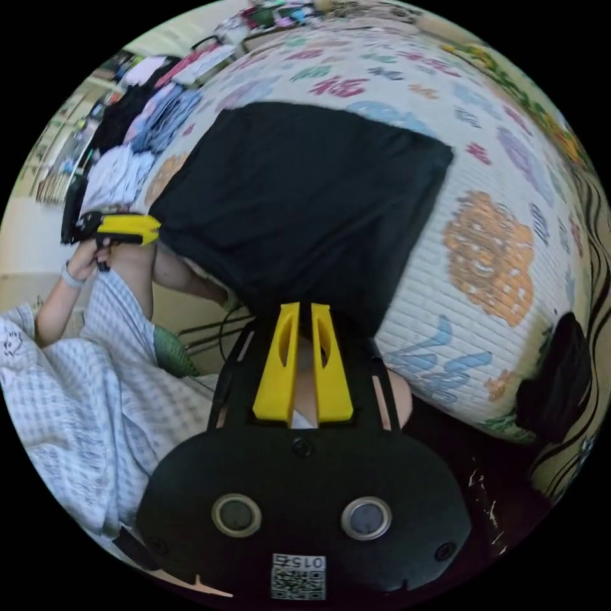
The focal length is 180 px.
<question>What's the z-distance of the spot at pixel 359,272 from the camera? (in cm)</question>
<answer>17.7 cm</answer>
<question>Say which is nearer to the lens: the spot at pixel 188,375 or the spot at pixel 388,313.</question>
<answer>the spot at pixel 388,313</answer>
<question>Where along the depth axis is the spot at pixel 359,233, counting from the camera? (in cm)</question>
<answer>17.2 cm</answer>
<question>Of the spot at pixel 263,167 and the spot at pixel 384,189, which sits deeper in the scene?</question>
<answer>the spot at pixel 263,167</answer>
